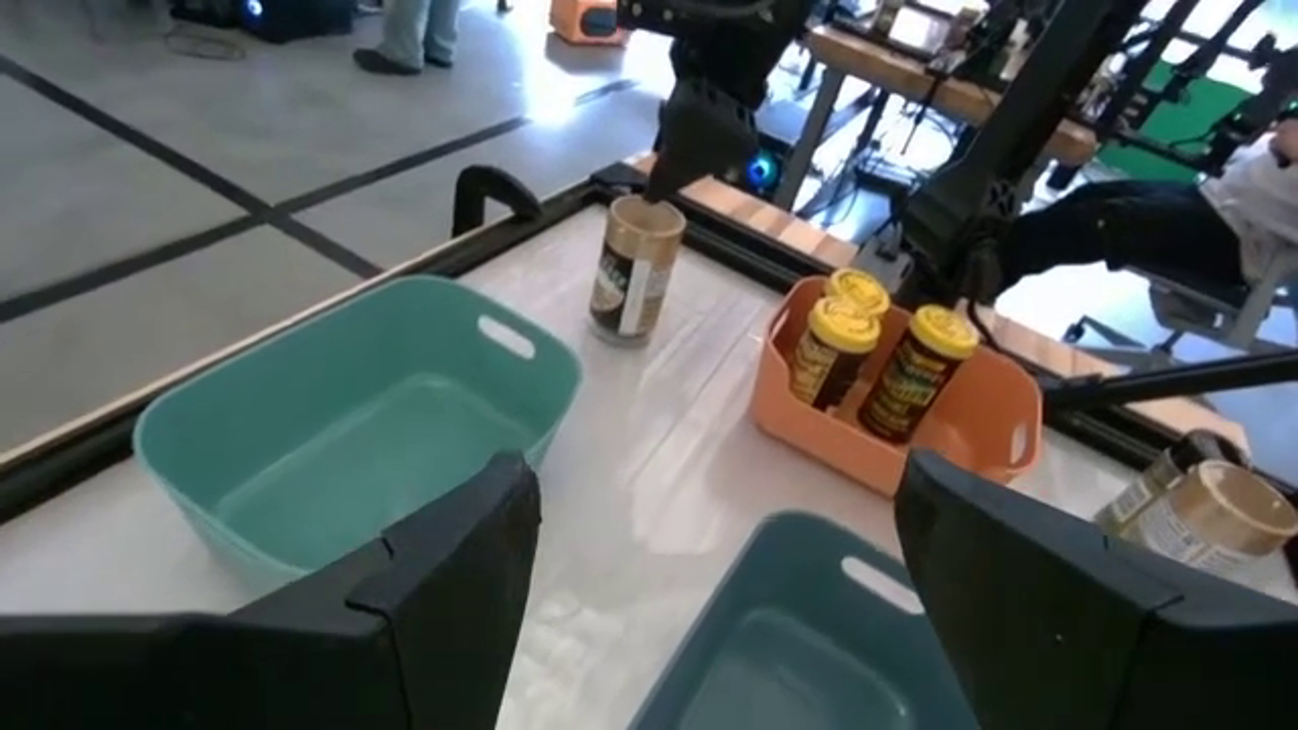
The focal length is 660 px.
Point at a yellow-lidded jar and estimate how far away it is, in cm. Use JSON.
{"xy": [840, 337], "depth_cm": 44.9}
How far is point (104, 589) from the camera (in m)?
0.316
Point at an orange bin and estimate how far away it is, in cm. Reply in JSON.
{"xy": [980, 428], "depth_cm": 54.2}
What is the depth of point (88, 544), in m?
0.330
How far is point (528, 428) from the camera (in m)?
0.444
